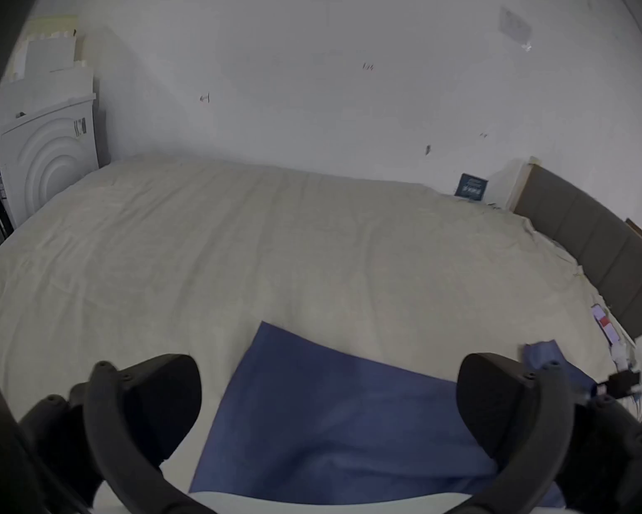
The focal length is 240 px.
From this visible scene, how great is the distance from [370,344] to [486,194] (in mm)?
1140

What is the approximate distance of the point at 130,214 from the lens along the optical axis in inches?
17.99

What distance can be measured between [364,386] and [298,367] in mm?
84

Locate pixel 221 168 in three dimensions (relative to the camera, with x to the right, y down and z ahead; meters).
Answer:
(-0.372, -0.322, 0.781)

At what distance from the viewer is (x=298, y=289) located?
14.86 inches

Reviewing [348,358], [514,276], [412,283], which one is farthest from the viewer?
[514,276]

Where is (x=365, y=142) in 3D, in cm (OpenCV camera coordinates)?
(17.9, -46.7, 88.0)

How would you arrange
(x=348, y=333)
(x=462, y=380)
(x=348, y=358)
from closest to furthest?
(x=462, y=380), (x=348, y=358), (x=348, y=333)

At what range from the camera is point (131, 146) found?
83.7 cm

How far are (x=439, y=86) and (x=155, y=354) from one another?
46.58 inches

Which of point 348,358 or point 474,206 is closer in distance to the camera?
point 348,358

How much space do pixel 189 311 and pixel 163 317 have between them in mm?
41

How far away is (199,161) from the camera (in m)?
0.814

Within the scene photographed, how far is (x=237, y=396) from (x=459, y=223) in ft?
2.560

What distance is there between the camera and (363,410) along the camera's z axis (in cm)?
23.7

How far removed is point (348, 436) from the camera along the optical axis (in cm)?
21.2

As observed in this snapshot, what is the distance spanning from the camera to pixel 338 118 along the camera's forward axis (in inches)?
32.37

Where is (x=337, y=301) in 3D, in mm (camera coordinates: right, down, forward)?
(25, 71, 371)

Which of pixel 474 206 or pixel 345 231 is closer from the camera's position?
pixel 345 231

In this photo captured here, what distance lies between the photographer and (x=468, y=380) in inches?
2.84

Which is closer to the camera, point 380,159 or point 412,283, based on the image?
point 412,283

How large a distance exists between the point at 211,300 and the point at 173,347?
95mm

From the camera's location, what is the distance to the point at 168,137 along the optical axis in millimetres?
835
